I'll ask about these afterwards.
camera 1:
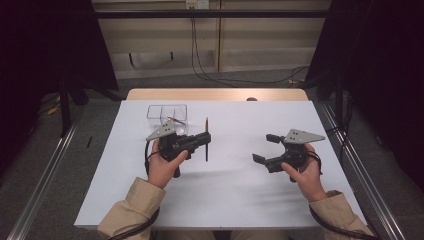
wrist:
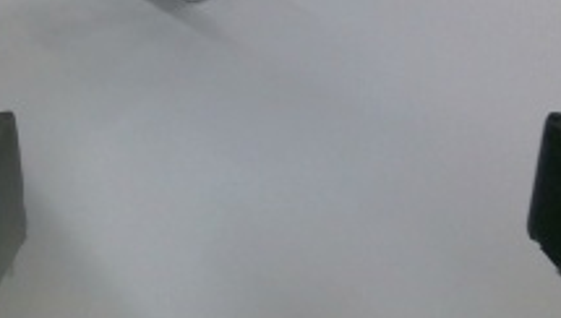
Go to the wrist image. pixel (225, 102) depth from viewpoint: 280 millimetres
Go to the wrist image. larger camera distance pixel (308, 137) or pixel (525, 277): pixel (308, 137)
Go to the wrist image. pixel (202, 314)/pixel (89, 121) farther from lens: pixel (89, 121)
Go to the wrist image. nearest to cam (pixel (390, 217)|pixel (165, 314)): pixel (165, 314)
